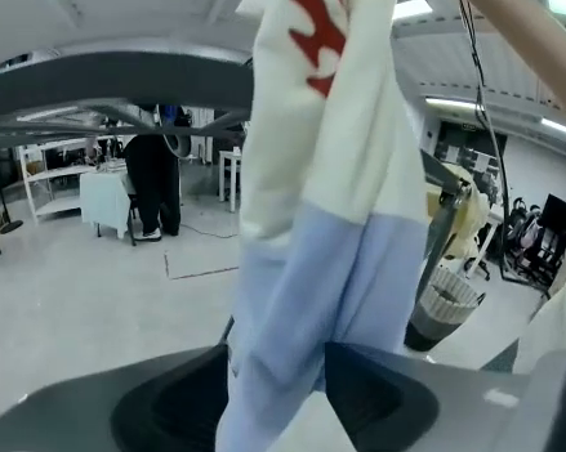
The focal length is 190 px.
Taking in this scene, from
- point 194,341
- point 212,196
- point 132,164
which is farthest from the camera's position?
point 212,196

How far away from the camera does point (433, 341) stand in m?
0.819

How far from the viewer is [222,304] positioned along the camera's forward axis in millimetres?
1026

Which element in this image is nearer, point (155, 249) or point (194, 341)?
point (194, 341)

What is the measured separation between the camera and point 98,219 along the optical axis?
1318 mm

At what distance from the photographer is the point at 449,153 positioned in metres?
4.443

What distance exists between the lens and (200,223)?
6.651 ft

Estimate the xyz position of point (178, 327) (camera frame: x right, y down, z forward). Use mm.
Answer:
(-528, 505, 823)

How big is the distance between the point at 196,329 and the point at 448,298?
151.6 cm

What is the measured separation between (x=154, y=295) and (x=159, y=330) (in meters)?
0.278

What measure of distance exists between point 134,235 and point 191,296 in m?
0.995

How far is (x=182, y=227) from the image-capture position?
1891 mm

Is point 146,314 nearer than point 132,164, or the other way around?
point 146,314

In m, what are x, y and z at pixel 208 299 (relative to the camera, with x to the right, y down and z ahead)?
(-0.441, 0.427, 1.044)

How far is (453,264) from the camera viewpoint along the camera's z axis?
164.1 cm

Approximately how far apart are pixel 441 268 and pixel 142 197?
7.223 ft

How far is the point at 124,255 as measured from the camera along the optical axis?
4.219 feet

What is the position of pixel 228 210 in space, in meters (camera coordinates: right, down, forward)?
(-0.716, -0.213, 2.533)

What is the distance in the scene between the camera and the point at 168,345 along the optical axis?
2.348 ft

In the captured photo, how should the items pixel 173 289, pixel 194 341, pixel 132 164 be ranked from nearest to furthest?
1. pixel 194 341
2. pixel 173 289
3. pixel 132 164

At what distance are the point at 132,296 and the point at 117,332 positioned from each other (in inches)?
10.81

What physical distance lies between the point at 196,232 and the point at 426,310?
6.347 feet

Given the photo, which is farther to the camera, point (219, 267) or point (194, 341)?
point (219, 267)
